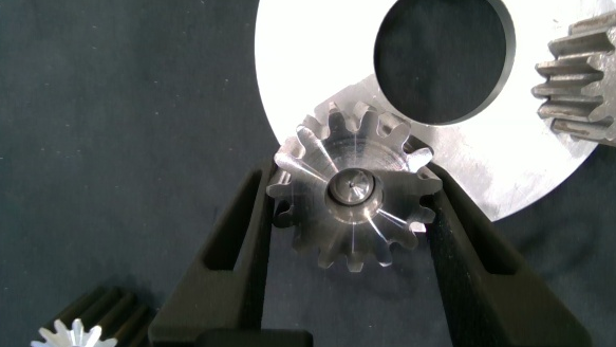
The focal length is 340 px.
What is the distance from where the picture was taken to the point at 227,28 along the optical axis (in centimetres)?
13.5

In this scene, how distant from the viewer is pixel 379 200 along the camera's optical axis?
0.328 feet

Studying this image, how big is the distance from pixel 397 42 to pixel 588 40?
0.060 m

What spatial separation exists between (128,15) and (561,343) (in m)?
0.169

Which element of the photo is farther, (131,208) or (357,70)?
(131,208)

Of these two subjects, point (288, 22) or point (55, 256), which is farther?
point (55, 256)

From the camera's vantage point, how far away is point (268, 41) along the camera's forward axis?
0.414 feet

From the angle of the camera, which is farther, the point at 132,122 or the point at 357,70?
the point at 132,122

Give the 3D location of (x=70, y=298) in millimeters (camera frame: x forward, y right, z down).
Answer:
(170, -117, 62)

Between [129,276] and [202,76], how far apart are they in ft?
0.332

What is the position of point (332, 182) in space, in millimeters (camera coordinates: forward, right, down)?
(103, 7, 3)

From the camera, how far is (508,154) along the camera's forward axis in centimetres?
12.8

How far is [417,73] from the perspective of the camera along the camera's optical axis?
134mm

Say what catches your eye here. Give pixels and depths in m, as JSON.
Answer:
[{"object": "gear", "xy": [350, 196], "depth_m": 0.104}, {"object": "round white plate", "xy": [296, 65], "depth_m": 0.126}]

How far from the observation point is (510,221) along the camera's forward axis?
0.147 metres

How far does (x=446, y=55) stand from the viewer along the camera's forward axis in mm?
132

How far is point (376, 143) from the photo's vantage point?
99mm
